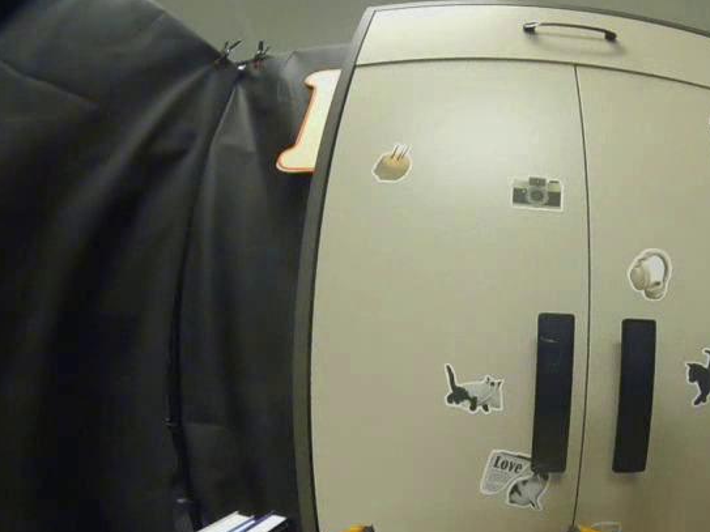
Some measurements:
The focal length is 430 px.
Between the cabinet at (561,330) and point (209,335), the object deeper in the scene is point (209,335).
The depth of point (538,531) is 11.2in.
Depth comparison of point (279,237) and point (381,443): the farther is point (279,237).
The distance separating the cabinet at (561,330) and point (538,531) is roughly 8.7in.
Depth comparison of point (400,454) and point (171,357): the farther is point (171,357).
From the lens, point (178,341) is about 29.7in away.
